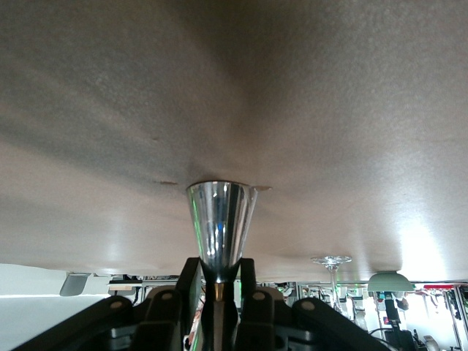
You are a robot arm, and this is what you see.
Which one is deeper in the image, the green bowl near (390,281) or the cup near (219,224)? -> green bowl
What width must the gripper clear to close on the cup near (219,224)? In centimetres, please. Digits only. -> 3.0
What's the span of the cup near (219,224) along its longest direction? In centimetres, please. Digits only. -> 4.4
